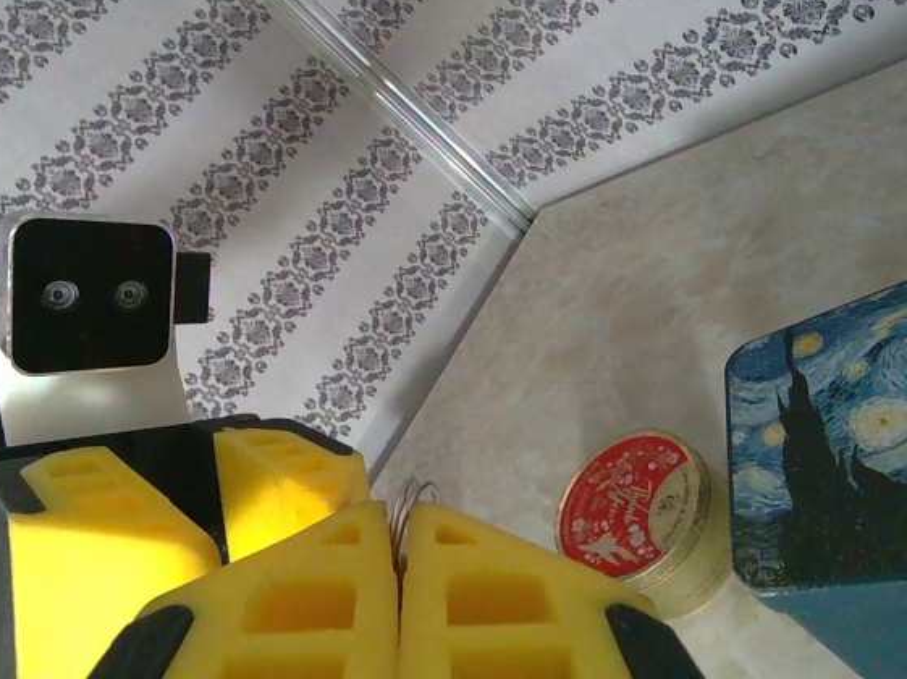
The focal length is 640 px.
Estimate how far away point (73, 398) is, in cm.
17.5
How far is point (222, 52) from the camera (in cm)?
79.1
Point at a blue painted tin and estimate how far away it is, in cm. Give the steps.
Position in the image: (818, 387)
Endpoints: (816, 317), (816, 636)
Apparent size = 636 - 317 = 319 px
True size ≈ 13.4 cm
Distance from the camera = focal length × true size / apparent size = 640 × 13.4 / 319 = 26.9 cm
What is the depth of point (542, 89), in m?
0.736
